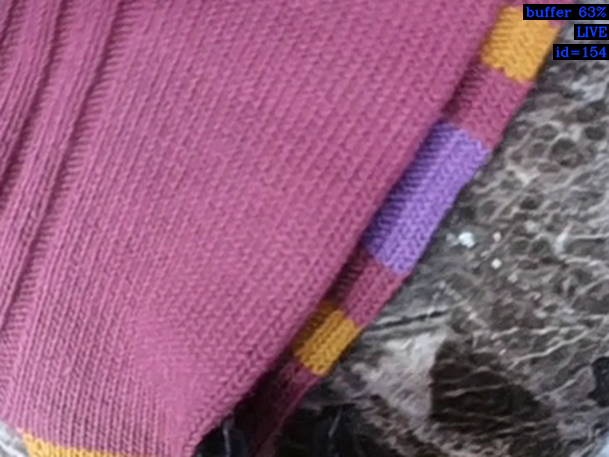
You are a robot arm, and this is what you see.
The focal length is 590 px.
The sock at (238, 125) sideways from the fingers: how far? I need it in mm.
left: 6 mm

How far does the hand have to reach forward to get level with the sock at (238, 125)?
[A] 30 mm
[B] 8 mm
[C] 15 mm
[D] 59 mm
[A]

